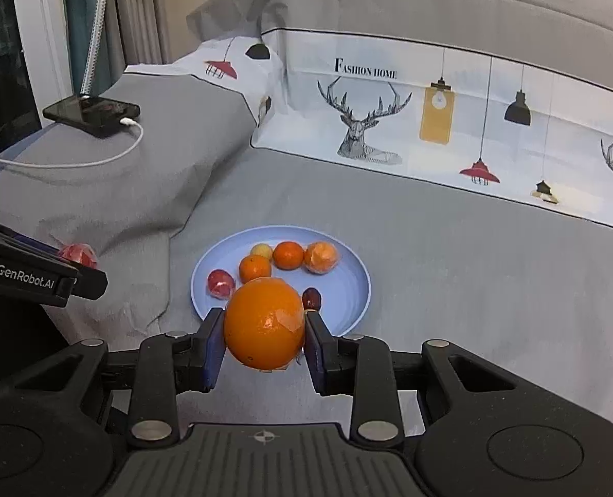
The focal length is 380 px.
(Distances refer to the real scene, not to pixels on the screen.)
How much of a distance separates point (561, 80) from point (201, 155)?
688 millimetres

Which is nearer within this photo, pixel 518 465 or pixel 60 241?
pixel 518 465

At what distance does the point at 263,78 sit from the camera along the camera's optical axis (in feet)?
2.312

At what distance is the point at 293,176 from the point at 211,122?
0.170m

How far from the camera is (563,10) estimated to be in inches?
20.27

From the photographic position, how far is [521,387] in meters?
0.069

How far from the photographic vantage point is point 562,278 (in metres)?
0.458

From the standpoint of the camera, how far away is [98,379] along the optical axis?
0.074m

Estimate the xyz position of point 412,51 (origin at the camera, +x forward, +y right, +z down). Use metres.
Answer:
(0.668, 0.217, -0.384)

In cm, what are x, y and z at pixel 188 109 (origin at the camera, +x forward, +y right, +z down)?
(53.1, -17.4, -20.8)

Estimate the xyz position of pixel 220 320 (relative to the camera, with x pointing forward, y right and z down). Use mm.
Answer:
(131, -30, 25)

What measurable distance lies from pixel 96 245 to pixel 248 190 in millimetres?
285

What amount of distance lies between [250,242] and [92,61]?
0.640 metres

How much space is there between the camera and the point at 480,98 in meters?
0.659

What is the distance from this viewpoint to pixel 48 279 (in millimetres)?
143

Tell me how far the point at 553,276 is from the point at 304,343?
18.95 inches

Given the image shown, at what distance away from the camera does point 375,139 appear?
0.730 metres

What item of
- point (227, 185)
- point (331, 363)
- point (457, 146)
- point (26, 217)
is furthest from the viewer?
point (457, 146)

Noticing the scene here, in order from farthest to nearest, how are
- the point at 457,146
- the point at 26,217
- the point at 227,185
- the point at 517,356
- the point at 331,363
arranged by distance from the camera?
the point at 457,146 > the point at 227,185 > the point at 517,356 > the point at 26,217 > the point at 331,363

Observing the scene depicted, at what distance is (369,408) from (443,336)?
1.191ft

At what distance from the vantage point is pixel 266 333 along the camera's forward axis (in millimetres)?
125

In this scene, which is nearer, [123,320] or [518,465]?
[518,465]
